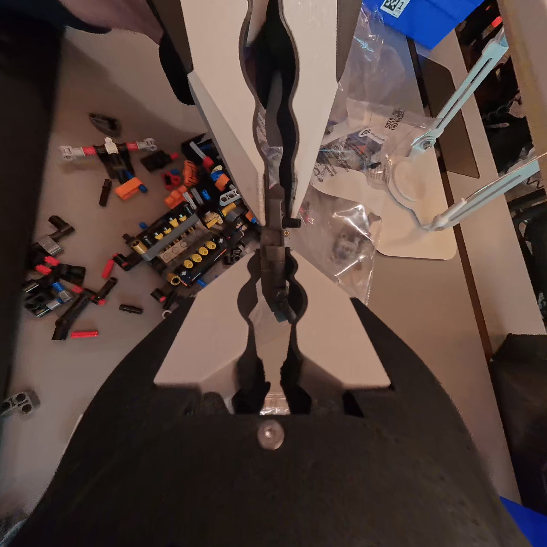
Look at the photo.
The range from the camera to pixel (541,283) is 908 mm.
Pixel (380,33) sits deeper in the scene than pixel (38,486), by 186 mm.
The distance between the lens and pixel (279,17) is 92 mm.
From the viewpoint of this photo, pixel (16,260) is 159 mm away.
Looking through the camera, pixel (75,356) is about 169 mm away.
In camera coordinates, pixel (31,408) has a depth of 151 mm.
